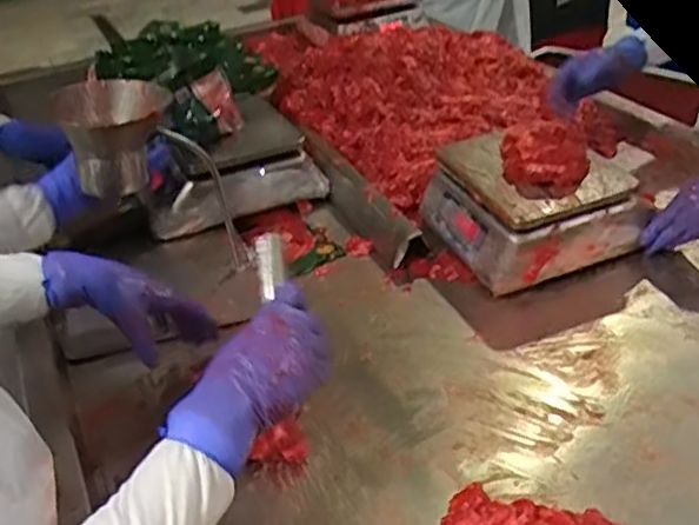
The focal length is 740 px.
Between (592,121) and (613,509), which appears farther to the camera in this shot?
(592,121)

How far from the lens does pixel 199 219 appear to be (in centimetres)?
107.1

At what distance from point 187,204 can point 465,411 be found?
52.5 cm

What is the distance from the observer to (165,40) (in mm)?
1386

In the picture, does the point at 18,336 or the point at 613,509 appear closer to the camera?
the point at 613,509

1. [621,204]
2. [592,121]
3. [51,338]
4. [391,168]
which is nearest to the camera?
[51,338]

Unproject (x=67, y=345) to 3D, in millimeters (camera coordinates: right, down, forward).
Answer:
(-326, 96, 852)

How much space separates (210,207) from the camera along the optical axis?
1.072 metres

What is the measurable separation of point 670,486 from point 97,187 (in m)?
0.697

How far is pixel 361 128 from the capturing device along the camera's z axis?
1.220 m

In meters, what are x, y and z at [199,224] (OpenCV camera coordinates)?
(-0.219, -0.056, 1.073)

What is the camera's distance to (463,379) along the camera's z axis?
0.803m

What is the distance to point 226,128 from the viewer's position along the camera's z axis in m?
1.099

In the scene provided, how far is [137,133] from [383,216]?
35.4 cm

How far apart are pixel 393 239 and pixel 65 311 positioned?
0.429 metres

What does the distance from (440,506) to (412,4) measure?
1.264 metres

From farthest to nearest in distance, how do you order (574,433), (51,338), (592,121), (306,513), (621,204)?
(592,121)
(621,204)
(51,338)
(574,433)
(306,513)

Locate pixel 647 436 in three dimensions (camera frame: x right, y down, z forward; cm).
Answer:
(30.0, 17.5, 74.1)

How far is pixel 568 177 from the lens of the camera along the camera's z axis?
0.911 m

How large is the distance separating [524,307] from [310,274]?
10.96 inches

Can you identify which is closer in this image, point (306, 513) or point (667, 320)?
point (306, 513)

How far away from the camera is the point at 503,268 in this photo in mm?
904

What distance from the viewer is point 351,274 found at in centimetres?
98.6
